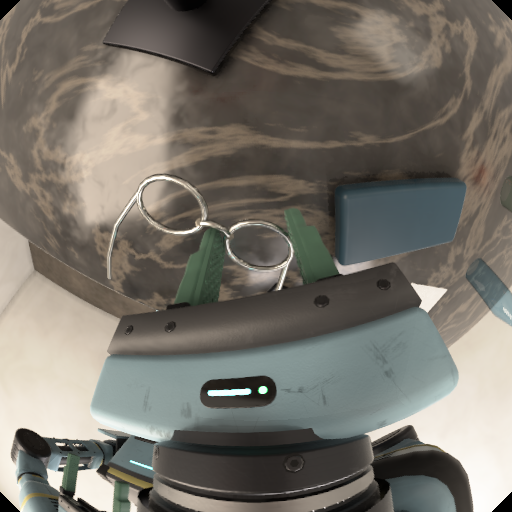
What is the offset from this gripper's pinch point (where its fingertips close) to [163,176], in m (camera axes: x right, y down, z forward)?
(-0.058, -0.032, -0.033)

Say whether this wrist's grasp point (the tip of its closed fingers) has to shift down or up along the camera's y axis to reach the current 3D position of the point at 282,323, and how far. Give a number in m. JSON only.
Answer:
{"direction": "down", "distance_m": 0.038}

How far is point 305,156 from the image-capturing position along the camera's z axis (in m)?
0.182

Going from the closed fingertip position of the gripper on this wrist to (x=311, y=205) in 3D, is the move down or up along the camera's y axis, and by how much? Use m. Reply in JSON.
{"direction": "up", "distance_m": 0.035}

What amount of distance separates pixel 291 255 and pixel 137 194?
122mm

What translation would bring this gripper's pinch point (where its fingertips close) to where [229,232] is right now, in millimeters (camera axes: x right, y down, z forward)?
(-17, 3, -6)

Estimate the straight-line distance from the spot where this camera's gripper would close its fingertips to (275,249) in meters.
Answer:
0.099

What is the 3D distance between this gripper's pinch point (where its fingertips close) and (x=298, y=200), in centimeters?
8.4

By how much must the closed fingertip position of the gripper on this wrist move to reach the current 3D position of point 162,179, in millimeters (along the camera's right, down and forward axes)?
(-59, -30, -31)

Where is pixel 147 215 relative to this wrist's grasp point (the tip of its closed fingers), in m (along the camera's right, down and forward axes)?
(-0.078, -0.011, -0.013)

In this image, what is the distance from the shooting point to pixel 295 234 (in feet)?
0.375

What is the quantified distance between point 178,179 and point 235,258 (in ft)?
0.241

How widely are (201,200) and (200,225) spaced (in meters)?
0.019

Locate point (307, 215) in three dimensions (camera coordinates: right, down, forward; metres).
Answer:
(0.056, -0.044, 0.221)

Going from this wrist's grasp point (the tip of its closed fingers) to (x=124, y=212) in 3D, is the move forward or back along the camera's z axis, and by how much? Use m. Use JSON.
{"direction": "back", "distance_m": 0.019}

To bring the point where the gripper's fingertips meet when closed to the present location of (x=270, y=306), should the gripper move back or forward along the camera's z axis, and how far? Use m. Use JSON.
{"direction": "back", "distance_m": 0.089}

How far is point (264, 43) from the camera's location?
11.5cm

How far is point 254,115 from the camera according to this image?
159 mm

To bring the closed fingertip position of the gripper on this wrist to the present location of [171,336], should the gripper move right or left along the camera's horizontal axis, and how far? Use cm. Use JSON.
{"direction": "left", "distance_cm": 2.6}

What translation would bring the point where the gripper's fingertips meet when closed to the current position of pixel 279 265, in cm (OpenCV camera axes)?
(2.1, 2.7, 1.6)
